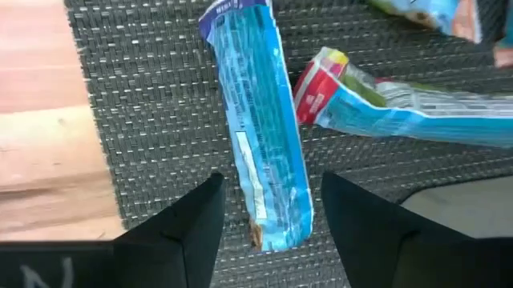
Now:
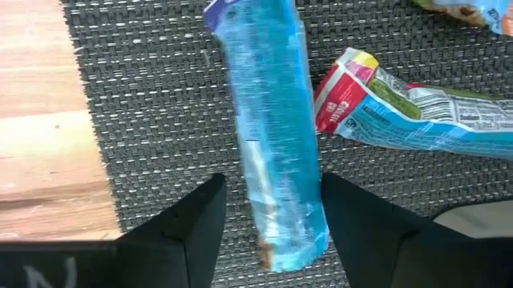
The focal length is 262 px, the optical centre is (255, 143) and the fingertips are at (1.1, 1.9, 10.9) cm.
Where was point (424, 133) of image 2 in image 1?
[389, 119]
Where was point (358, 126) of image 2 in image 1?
[334, 115]
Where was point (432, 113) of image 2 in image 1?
[397, 103]
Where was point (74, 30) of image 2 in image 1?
[77, 32]
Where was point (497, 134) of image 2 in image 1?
[449, 119]
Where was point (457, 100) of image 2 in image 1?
[418, 92]
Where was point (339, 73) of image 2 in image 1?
[315, 69]
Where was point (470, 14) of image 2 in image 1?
[424, 17]
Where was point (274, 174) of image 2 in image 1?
[260, 161]
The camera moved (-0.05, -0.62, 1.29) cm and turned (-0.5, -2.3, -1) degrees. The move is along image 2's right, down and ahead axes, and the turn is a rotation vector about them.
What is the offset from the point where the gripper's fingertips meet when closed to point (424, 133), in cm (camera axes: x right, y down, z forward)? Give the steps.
Same point in image 1: (389, 119)
Lens distortion: small
Corrected for the turn = (389, 119) rotated by (0.5, 2.3, 1) degrees = (403, 119)
Disparity in x = 403 - 424 = -21 px
Pixels from centre = 403 - 255 = 148 px
Depth = (focal length * move right - pixels from centre * move ahead) / disparity = (262 * (-0.05) - 148 * 1.29) / (-21) = (-13.1 - 190.92) / (-21) = -204.02 / (-21) = 9.7 cm
Right of the camera = (x - centre x) * depth / focal length = (424 - 255) * 9.7 / 262 = 6.3 cm
Down from the camera = (y - centre y) * depth / focal length = (133 - 143) * 9.7 / 262 = -0.4 cm
Offset = (right, down, depth) - fingertips = (6.3, -0.4, 9.7) - (1.1, 1.9, 10.9) = (5.2, -2.3, -1.2) cm
Between the fingers? no
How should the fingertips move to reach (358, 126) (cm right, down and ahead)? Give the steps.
Same point in image 1: (334, 115)
Lens distortion: small
Corrected for the turn = (334, 115) rotated by (0.5, 2.3, 1) degrees = (346, 114)
Disparity in x = 346 - 358 = -12 px
Pixels from centre = 346 - 255 = 91 px
Depth = (focal length * move right - pixels from centre * move ahead) / disparity = (262 * (-0.05) - 91 * 1.29) / (-12) = (-13.1 - 117.39) / (-12) = -130.49 / (-12) = 10.9 cm
Right of the camera = (x - centre x) * depth / focal length = (358 - 255) * 10.9 / 262 = 4.3 cm
Down from the camera = (y - centre y) * depth / focal length = (126 - 143) * 10.9 / 262 = -0.7 cm
Offset = (right, down, depth) - fingertips = (4.3, -0.7, 10.9) - (1.1, 1.9, 10.9) = (3.2, -2.6, 0.0) cm
Between the fingers? no
